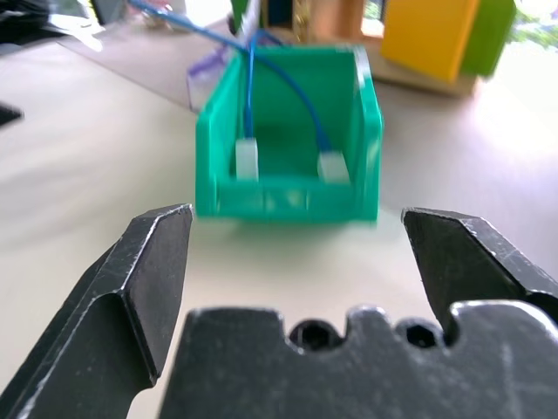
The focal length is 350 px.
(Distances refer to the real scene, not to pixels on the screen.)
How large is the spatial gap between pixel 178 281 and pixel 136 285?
0.079 ft

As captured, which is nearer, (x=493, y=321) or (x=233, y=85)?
(x=493, y=321)

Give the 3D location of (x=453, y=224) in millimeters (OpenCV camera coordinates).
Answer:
(41, 4, 77)

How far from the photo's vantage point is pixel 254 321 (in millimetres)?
53

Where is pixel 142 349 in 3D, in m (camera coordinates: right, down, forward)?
(-0.025, 0.026, 0.064)

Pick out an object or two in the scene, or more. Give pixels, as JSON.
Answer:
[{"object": "blue cable", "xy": [323, 142]}, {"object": "bin", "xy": [288, 203]}]

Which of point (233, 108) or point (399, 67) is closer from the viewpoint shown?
point (233, 108)

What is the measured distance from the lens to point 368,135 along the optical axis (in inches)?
7.91

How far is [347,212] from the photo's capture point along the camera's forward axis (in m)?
0.21

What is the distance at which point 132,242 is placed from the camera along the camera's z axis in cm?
7.0

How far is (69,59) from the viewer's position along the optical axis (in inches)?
24.10

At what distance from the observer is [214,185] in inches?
8.33

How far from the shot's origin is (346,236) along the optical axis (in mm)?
229

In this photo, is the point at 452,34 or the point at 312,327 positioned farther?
the point at 452,34

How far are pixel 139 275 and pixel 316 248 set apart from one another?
0.17 metres

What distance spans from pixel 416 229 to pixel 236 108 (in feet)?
0.66

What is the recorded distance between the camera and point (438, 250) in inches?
3.32
